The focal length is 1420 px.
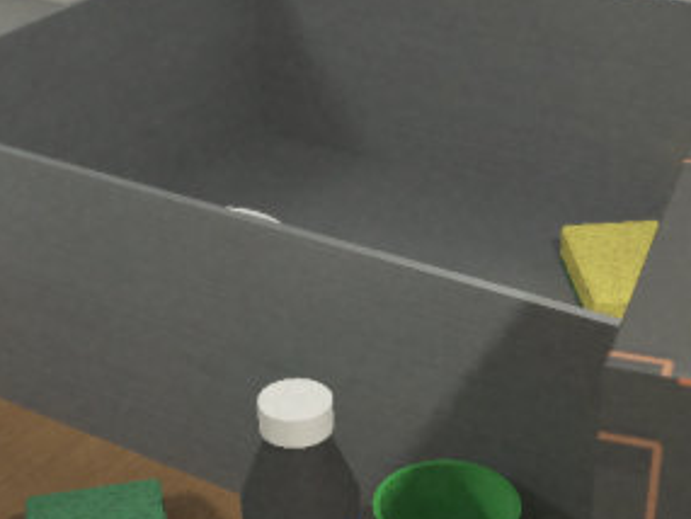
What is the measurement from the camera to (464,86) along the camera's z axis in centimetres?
105.1

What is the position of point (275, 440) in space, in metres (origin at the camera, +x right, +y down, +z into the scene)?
(-0.028, 0.072, 0.563)

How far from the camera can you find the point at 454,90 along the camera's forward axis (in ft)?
3.469

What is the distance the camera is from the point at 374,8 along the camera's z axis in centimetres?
106.6

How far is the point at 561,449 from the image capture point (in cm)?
62.3

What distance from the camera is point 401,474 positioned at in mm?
644

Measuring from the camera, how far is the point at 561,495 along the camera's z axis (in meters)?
0.635

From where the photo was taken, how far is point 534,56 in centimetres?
100.8

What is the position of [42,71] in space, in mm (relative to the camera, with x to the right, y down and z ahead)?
(-199, -123, 945)

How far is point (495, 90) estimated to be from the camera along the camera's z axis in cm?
103.8

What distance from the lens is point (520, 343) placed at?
611mm
